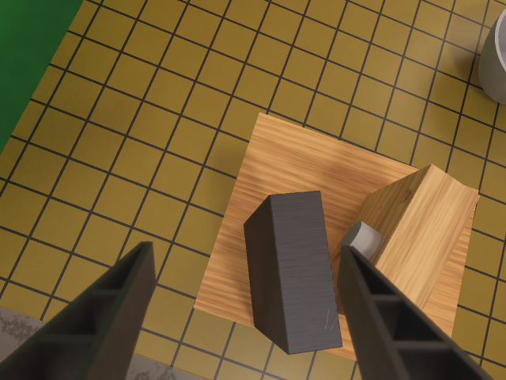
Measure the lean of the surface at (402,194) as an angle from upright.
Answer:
5°
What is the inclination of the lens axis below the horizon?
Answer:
76°
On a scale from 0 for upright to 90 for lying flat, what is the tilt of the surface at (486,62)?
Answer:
21°
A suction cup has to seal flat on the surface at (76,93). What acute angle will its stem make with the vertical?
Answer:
0°
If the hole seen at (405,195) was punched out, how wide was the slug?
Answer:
1.7 cm
